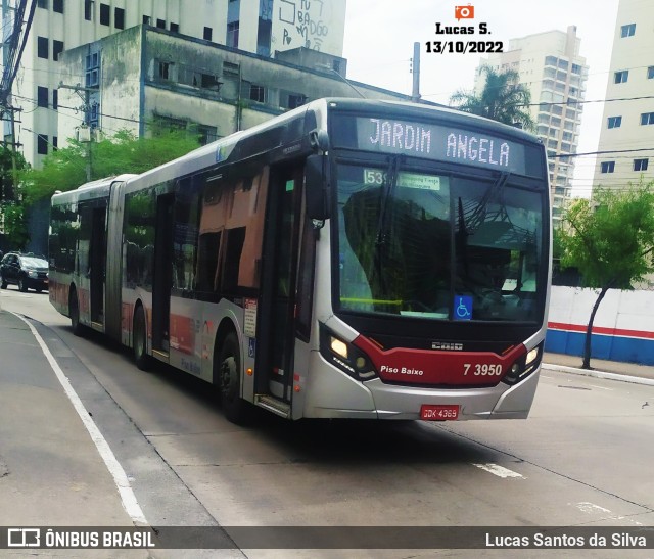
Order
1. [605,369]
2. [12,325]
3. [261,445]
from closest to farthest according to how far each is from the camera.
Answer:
[261,445], [12,325], [605,369]

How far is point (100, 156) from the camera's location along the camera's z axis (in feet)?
122

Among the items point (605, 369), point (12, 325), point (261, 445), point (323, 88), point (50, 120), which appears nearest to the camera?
point (261, 445)

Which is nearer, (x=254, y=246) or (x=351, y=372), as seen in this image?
(x=351, y=372)

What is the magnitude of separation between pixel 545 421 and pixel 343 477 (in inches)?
189

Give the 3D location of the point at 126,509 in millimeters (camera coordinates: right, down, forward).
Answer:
(-1528, 1750, 5449)

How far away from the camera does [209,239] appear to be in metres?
9.32

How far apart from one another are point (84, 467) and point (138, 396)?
3.88 metres

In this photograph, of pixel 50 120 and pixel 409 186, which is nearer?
pixel 409 186

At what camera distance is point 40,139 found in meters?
61.2

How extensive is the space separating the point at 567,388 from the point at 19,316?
1461 centimetres

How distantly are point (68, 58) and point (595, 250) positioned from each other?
41.7 metres

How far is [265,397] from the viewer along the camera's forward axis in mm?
7547

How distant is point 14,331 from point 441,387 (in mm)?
11898

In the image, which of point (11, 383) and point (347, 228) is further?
point (11, 383)

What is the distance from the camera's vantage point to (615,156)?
67312 mm

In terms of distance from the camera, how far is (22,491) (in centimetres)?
561

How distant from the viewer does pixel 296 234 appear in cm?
706

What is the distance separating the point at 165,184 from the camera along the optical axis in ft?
37.4

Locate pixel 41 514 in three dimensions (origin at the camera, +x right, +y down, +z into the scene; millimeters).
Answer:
(-2053, 1690, 5148)

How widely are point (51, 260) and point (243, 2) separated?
165 feet

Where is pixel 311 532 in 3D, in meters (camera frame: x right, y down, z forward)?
(-0.12, 1.86, 5.25)

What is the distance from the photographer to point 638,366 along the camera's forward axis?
68.8 feet
